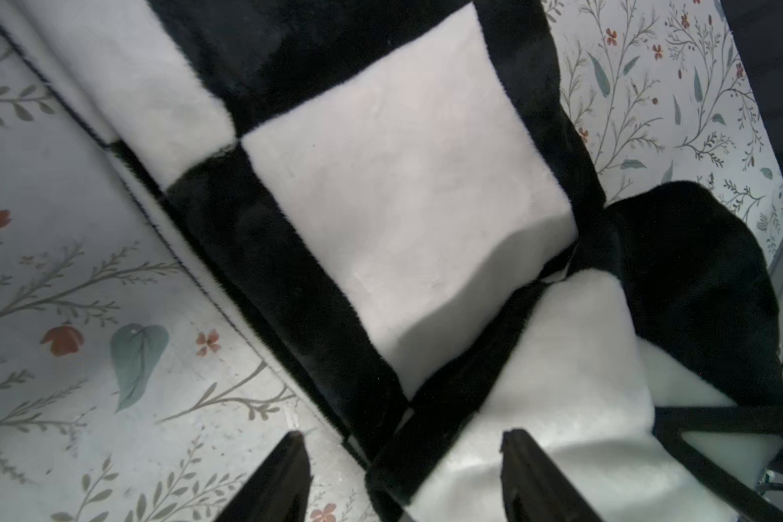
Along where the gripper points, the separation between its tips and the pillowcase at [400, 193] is 4.4 inches.
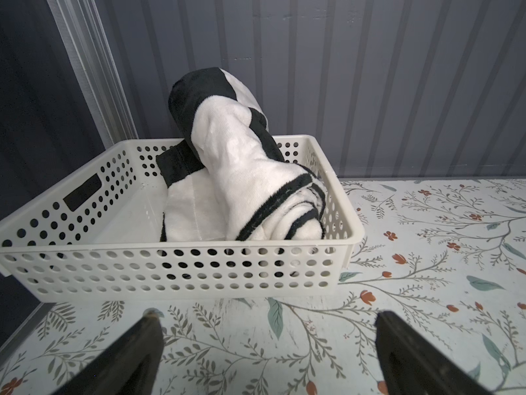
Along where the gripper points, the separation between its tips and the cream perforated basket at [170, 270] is 3.5 inches.
